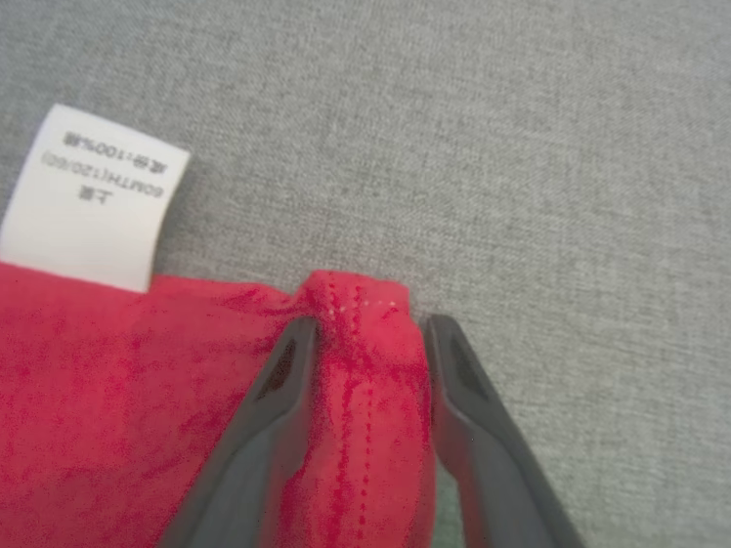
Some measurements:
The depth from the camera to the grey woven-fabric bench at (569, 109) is 123 mm.
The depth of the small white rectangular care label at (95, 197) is 83 mm.
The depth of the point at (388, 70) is 117 mm.
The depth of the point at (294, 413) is 78 mm.
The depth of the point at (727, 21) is 147 mm.
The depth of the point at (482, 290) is 104 mm.
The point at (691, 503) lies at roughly 100 mm from the camera.
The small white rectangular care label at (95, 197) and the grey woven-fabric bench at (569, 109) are 110 mm apart.
